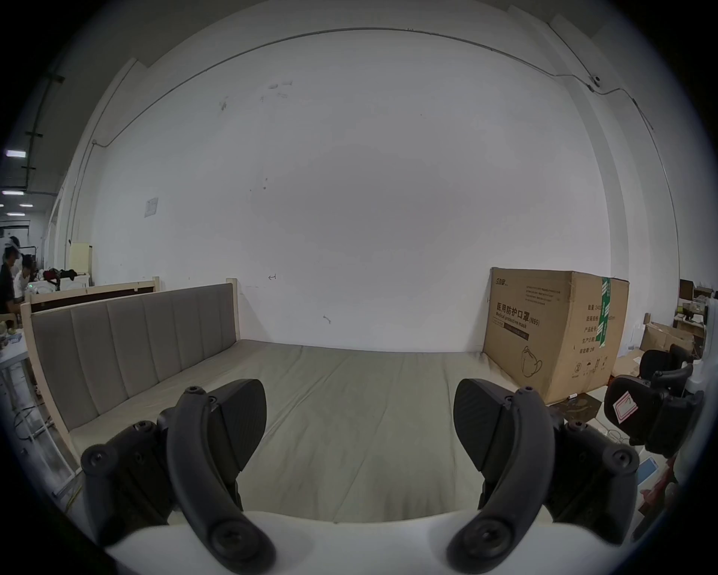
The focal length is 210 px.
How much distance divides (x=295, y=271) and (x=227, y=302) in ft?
1.478

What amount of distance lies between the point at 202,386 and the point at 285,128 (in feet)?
4.933

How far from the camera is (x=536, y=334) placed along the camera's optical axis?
2.132 ft

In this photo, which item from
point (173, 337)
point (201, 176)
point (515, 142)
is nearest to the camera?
point (173, 337)

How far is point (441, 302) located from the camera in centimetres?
112.1

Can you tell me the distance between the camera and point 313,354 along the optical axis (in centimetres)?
106.6

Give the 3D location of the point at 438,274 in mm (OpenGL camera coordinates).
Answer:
(432, 76, -1109)

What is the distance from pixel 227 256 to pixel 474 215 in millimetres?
1520

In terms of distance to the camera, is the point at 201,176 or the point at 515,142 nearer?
the point at 515,142

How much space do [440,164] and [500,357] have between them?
43.80 inches

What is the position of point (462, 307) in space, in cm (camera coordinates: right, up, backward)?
(58.5, -11.0, -111.5)

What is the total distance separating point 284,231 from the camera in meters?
1.149

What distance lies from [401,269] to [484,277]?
49.6 centimetres

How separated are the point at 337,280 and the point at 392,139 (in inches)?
35.61

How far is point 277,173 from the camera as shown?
111.8 centimetres

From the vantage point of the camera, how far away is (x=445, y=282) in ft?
3.643

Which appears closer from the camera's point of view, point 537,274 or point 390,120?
point 537,274

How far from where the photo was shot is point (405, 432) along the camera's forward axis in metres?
0.506

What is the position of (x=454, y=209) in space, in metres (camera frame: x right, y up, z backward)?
(0.536, 0.441, -1.065)

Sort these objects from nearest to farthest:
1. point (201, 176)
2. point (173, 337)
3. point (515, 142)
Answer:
point (173, 337) < point (515, 142) < point (201, 176)

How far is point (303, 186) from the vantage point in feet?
3.661

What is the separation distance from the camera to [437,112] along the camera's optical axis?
1001 millimetres

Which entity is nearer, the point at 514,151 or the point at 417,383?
the point at 417,383
